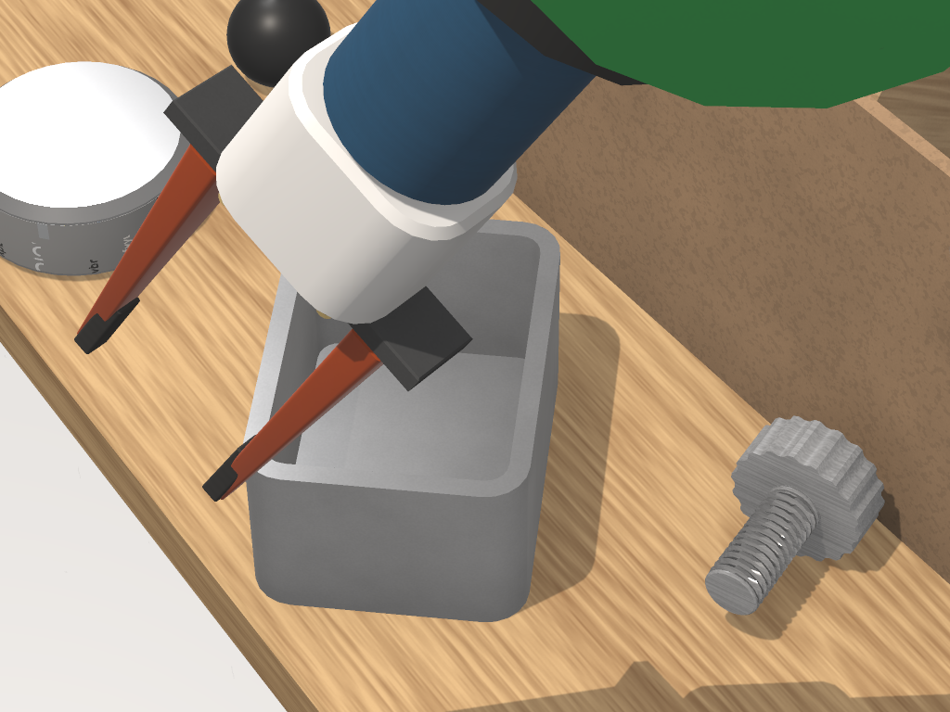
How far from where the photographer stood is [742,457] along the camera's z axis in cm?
102.1

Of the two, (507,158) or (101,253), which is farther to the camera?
(101,253)

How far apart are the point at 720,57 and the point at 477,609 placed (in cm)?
46.2

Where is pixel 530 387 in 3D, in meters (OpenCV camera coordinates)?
(0.018, 0.010, 1.002)

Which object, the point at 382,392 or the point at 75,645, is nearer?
the point at 382,392

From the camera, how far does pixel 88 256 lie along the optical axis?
111.5cm

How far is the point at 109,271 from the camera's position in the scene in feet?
3.683

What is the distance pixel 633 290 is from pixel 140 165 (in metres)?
0.183

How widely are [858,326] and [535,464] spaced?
11.3 centimetres

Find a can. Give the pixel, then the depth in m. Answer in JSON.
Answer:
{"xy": [82, 164], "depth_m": 1.116}

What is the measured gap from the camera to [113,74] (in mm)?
1148

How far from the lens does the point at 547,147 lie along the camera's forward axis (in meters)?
1.114

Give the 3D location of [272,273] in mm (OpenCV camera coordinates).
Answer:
(-74, -30, 1127)

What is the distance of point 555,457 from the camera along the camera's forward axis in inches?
42.00

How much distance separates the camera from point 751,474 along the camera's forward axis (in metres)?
1.022

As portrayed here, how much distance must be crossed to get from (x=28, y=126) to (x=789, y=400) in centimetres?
29.7

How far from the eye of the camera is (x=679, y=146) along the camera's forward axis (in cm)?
103.7

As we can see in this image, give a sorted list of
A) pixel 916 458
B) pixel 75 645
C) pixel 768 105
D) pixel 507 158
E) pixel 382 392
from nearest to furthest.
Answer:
pixel 768 105 < pixel 507 158 < pixel 916 458 < pixel 382 392 < pixel 75 645

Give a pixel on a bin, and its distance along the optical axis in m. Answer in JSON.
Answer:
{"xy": [419, 432], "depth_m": 1.071}
